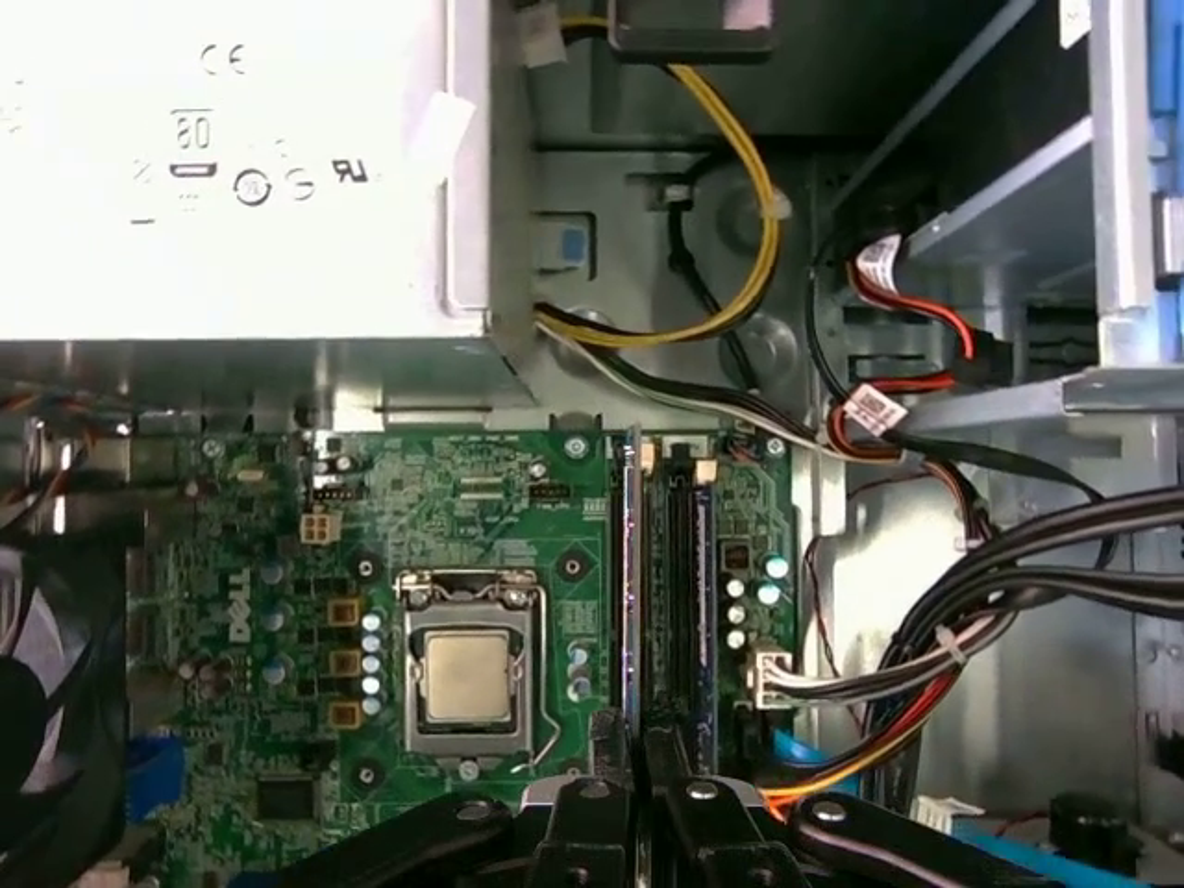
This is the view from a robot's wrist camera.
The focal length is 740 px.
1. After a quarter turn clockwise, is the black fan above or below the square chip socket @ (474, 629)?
above
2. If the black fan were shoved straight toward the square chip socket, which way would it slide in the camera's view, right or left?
right
